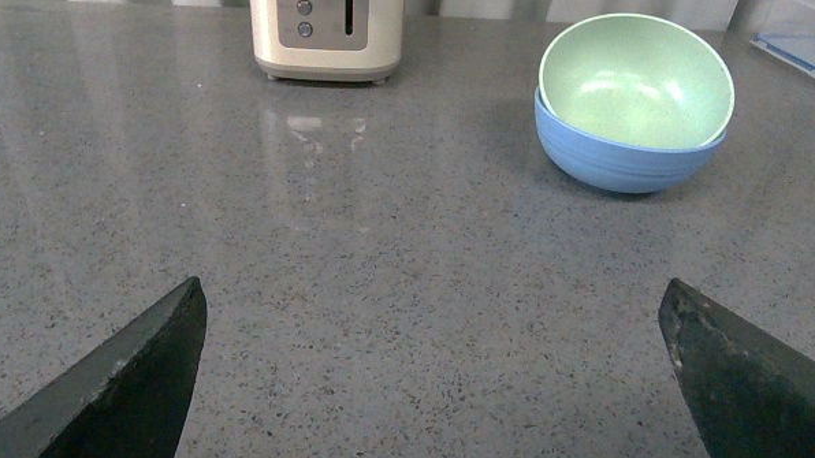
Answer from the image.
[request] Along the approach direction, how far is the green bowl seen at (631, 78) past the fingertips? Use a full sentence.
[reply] The forward distance from the fingertips along the tool axis to the green bowl seen at (631, 78) is 34.1 cm.
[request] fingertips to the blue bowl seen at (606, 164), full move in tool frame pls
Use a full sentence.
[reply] Measured from the fingertips in the gripper's frame, the blue bowl seen at (606, 164) lies 14.6 cm to the right, 10.3 cm down and 24.5 cm forward.
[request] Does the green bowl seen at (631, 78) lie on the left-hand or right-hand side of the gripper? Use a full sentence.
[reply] Horizontally, the green bowl seen at (631, 78) is offset from the gripper to the right.
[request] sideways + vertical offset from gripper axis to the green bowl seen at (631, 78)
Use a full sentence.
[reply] The alignment correction needed for the green bowl seen at (631, 78) in the end effector's frame is 19.5 cm to the right and 7.5 cm down.
